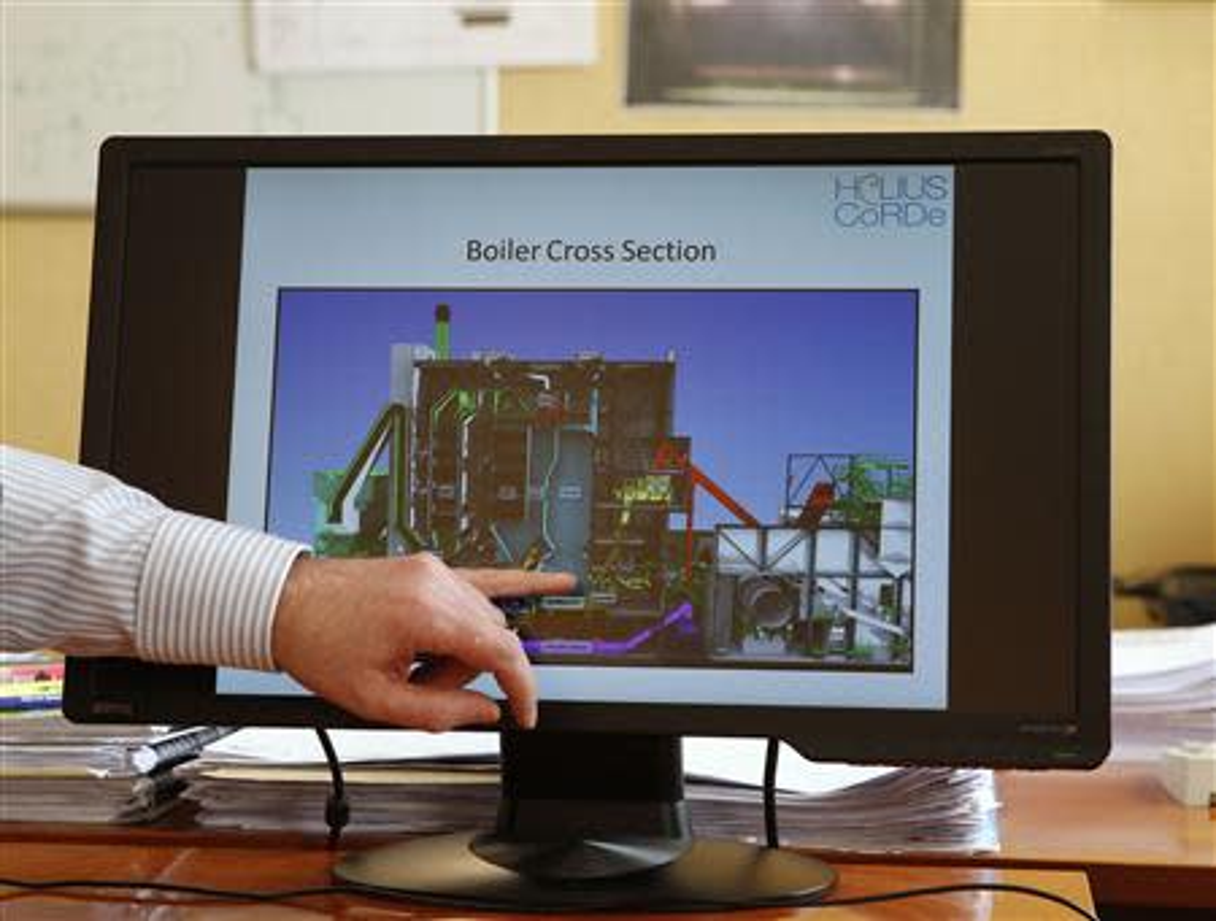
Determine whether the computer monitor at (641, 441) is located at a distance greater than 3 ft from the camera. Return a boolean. true
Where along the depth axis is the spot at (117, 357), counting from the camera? ~4.5 ft
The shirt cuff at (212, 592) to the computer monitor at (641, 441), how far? ~0.7 ft
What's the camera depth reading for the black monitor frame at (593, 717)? ~4.3 ft
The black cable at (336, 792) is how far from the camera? ~4.7 ft
